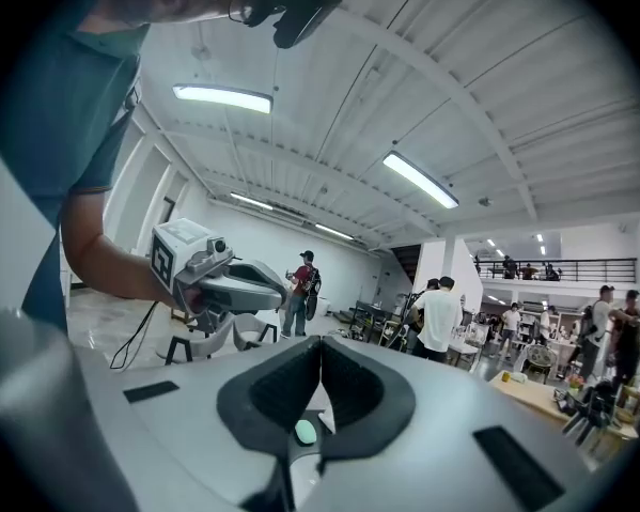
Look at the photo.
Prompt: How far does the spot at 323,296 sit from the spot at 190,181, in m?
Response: Best guess: 5.008 m.

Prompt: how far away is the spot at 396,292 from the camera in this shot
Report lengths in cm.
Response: Approximately 446.0 cm.

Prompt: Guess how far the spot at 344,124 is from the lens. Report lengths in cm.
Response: The spot at 344,124 sits about 146.7 cm away.

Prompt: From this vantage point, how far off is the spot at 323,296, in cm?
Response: That's 504.9 cm.

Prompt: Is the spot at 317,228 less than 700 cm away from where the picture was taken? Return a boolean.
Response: True

